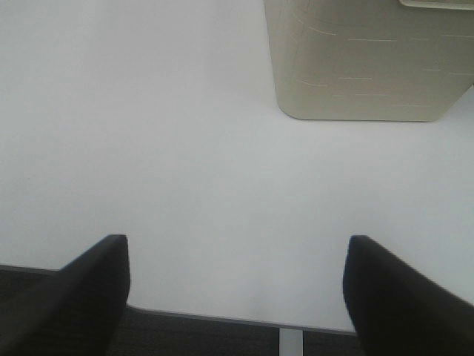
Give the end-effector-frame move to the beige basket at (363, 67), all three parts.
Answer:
Right: 5.2 inches; up: 1.2 inches; forward: 11.1 inches
